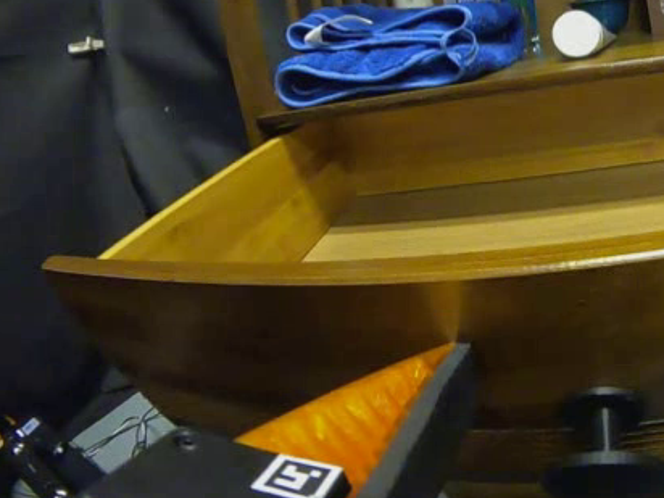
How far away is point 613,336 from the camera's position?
0.413ft

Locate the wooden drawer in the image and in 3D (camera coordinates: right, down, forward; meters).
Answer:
(619, 298), at (0.070, 0.017, 0.119)

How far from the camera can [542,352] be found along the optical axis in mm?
138

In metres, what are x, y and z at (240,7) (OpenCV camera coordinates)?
(-0.095, -0.213, 0.400)

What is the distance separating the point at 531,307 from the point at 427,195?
0.364m

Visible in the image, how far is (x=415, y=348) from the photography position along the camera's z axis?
156 mm

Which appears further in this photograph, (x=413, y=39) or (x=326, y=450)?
(x=413, y=39)

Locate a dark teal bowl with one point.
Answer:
[605, 5]

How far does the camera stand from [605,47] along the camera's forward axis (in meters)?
0.371

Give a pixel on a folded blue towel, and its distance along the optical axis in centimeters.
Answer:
[394,52], 38.3 centimeters

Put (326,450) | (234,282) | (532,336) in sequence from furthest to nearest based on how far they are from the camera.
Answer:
(234,282), (532,336), (326,450)

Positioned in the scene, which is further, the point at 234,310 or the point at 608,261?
the point at 234,310

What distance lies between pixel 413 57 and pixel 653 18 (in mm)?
261

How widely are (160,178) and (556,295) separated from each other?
1.373m

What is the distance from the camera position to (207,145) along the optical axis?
135.0 cm

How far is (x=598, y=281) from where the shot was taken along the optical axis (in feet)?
0.389

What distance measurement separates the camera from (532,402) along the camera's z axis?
0.495 feet

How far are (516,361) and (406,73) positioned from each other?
293 mm

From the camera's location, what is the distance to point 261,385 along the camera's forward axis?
203 mm

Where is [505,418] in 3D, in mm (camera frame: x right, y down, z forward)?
(49, 64, 159)
